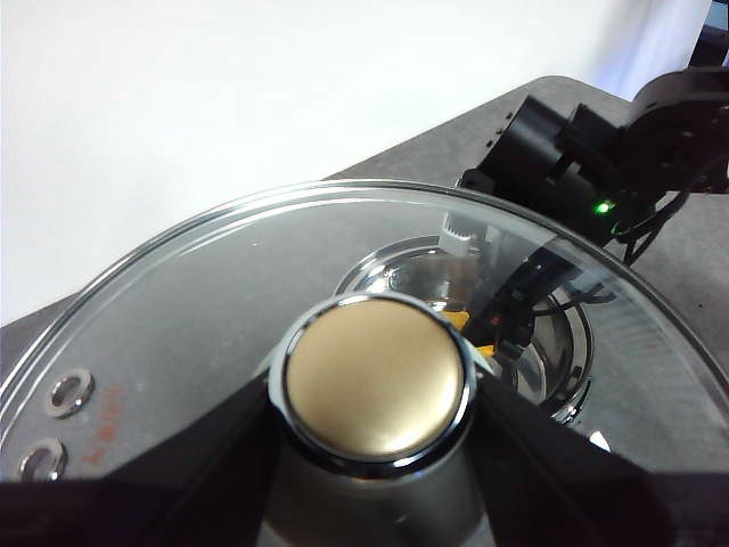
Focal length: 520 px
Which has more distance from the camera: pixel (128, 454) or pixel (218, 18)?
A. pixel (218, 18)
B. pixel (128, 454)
A.
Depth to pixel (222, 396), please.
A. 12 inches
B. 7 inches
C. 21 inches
B.
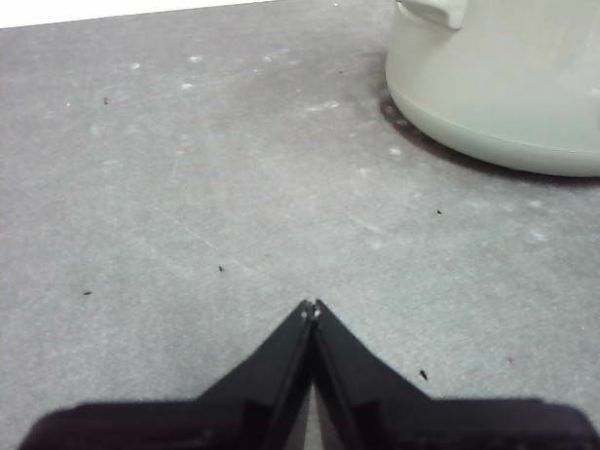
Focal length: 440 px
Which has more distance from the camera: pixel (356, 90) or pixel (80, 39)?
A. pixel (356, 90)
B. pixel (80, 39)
B.
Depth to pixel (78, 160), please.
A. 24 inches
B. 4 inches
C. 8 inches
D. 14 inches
D.
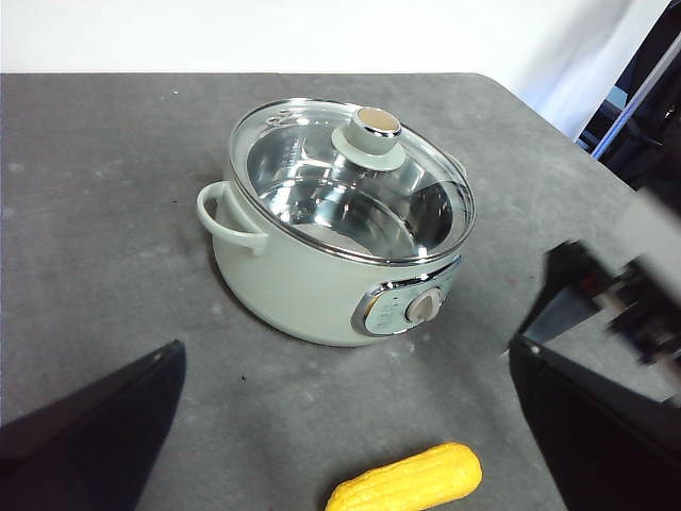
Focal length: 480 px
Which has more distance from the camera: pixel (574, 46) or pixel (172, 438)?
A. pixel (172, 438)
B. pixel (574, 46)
B.
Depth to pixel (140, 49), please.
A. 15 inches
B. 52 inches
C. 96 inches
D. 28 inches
D.
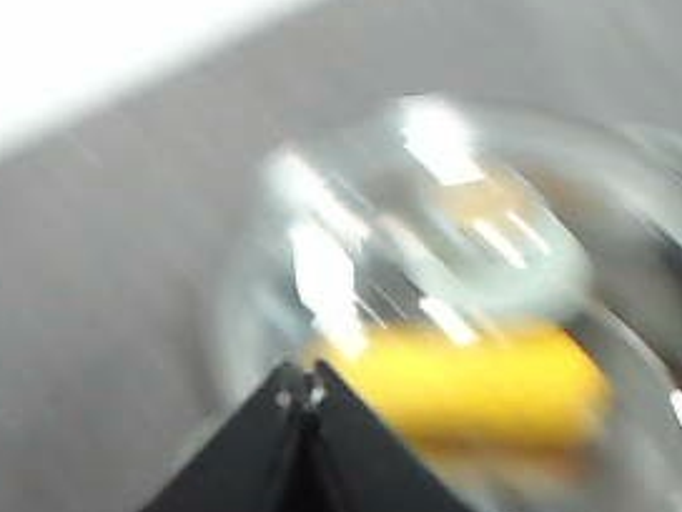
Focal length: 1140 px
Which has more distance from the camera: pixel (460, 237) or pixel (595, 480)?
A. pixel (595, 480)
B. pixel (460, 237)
A.
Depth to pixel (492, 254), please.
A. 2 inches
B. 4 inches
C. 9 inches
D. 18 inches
D.
